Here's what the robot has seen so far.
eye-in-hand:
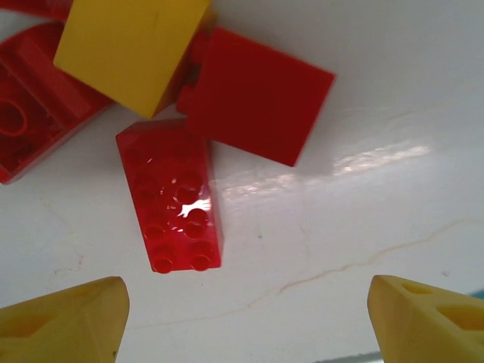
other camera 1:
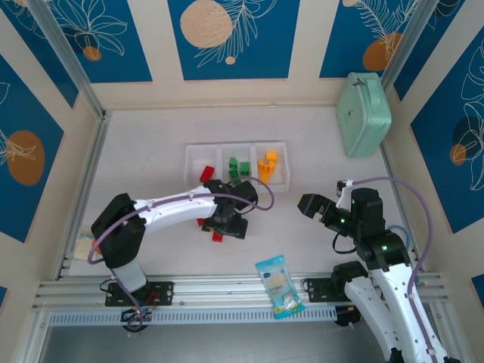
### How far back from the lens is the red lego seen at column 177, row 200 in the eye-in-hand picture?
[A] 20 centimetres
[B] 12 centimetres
B

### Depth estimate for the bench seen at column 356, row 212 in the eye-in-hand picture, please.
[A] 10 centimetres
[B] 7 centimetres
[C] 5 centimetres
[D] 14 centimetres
D

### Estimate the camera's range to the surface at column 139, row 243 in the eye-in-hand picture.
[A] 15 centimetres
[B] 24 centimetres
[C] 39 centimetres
A

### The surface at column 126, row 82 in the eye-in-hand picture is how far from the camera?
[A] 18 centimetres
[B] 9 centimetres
B

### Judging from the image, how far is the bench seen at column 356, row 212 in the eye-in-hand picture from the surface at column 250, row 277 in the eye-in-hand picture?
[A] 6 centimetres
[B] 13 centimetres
A

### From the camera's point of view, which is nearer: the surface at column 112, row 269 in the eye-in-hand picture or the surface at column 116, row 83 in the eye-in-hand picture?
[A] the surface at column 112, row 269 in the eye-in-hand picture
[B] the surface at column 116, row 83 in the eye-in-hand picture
B

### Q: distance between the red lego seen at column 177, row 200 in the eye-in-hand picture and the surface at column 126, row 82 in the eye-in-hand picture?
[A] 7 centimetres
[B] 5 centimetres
B

